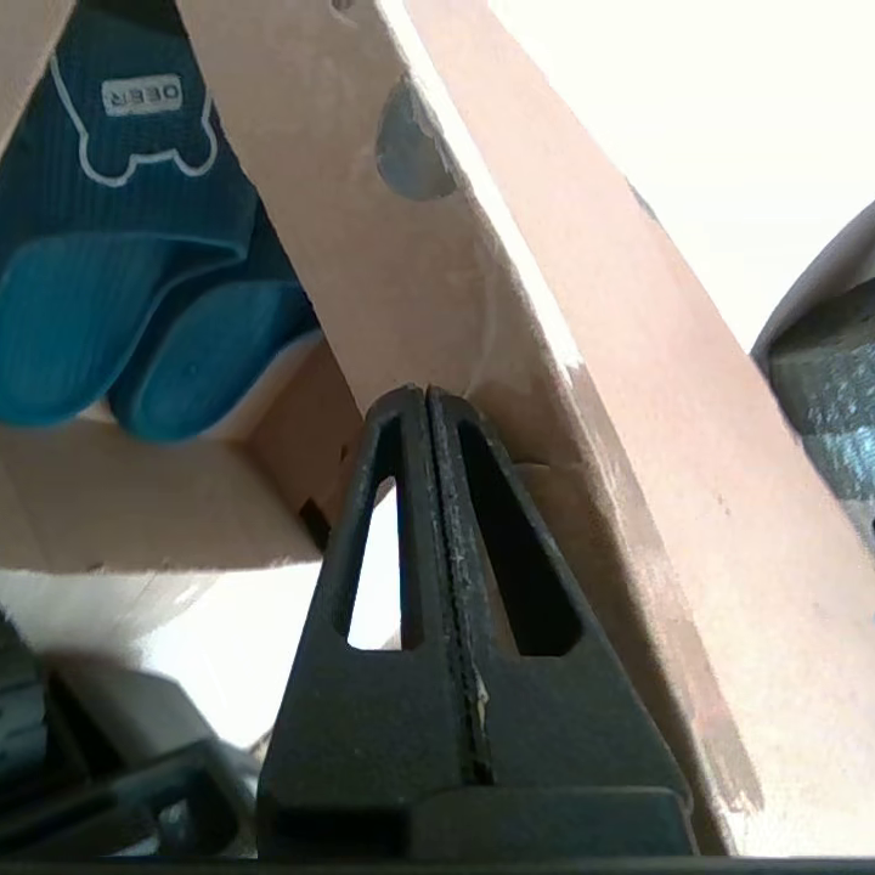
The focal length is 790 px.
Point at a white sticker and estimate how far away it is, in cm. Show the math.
Location: (146, 95)
Endpoints: (102, 100), (182, 91)
Span in the image = √((182 − 102)² + (100 − 91)²) = 81 px
True span ≈ 3.3 cm
Distance from the camera = focal length × true span / span in the image = 790 × 3.3 / 81 = 32.2 cm
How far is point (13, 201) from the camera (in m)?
0.323
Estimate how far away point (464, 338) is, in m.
0.138
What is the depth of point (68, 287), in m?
0.363
